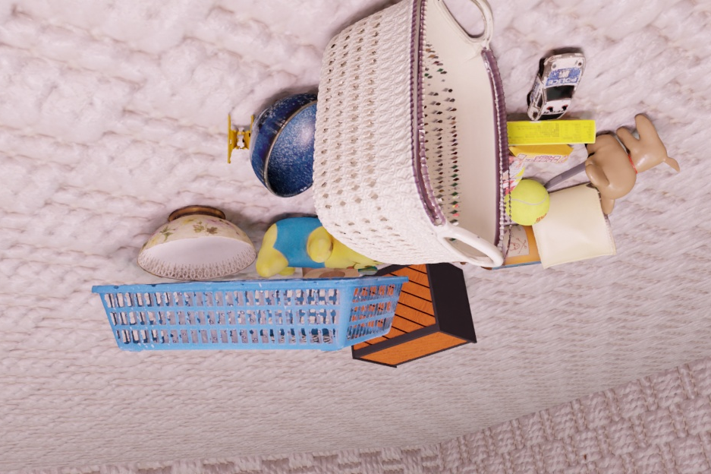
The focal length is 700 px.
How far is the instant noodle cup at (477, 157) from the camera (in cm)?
76.2
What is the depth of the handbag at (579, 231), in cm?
105.3
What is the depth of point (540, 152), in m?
0.907
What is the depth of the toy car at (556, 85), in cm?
77.1
